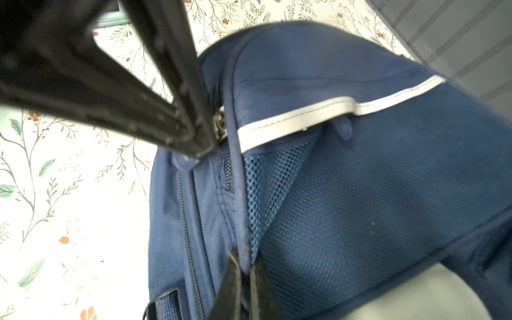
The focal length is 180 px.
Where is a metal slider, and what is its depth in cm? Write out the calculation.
Position in the image: (220, 122)
Edges: (217, 108), (221, 141)
Apparent size = √((221 − 217)² + (141 − 108)²) = 33 px
Actual size ≈ 1.6 cm
Distance = focal length × actual size / apparent size = 180 × 1.6 / 33 = 8.7 cm
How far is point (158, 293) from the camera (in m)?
0.134
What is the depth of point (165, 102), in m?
0.085
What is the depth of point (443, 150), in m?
0.121
